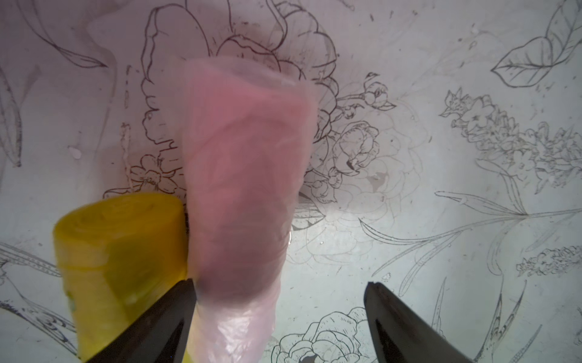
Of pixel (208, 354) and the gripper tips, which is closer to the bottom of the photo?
Pixel (208, 354).
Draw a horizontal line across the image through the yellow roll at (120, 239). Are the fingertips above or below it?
Below.
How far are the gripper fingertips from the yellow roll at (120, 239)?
71 mm.
